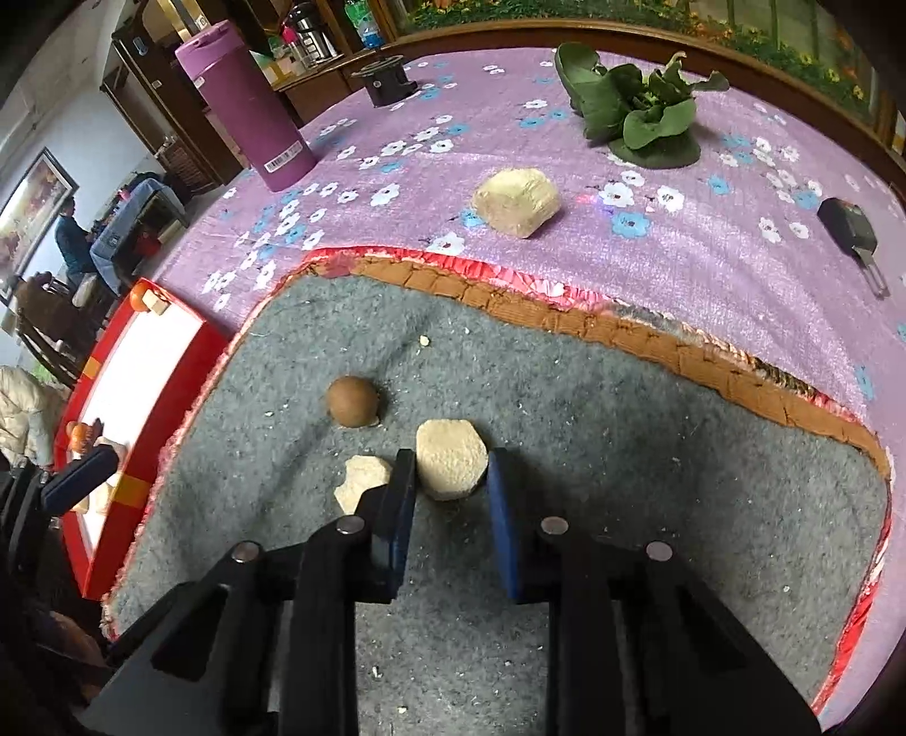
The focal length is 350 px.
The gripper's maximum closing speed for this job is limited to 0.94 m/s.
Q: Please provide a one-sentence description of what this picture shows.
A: A gripper with two dark jaws is positioned around a pale chunk on a grey mat, with a small brown ball, other pale pieces, a purple bottle and a leafy green plant nearby.
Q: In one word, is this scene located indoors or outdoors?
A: Indoors
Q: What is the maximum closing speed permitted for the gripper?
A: The maximum permitted closing speed is 0.94 m/s.
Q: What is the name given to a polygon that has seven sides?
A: A heptagon
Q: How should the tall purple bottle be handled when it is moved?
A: Grip its body firmly and keep it upright.
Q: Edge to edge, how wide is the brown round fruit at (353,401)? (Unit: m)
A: I'd estimate 0.024 m.
